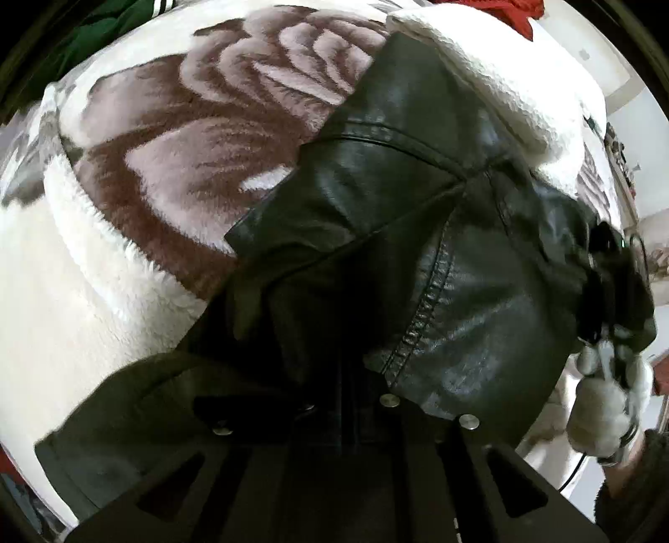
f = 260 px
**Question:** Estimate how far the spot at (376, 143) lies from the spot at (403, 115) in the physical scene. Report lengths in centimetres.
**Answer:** approximately 3.8 centimetres

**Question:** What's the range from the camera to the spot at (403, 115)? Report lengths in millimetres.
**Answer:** approximately 147 millimetres

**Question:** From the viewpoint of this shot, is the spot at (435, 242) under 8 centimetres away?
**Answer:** no

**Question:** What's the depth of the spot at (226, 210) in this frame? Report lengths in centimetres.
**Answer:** approximately 13.1 centimetres

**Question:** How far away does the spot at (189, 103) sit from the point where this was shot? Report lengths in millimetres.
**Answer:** approximately 122 millimetres

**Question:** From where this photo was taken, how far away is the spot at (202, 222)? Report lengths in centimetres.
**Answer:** approximately 12.4 centimetres

